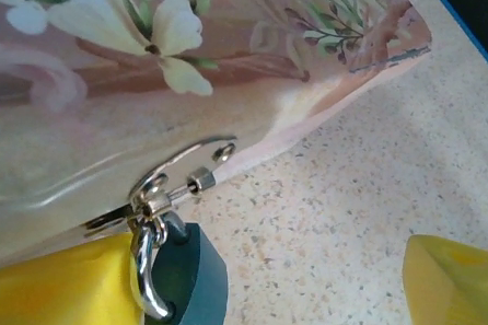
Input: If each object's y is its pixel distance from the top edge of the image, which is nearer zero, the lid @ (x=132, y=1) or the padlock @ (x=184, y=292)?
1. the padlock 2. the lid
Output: 2
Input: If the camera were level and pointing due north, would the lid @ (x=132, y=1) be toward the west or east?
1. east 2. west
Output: 2
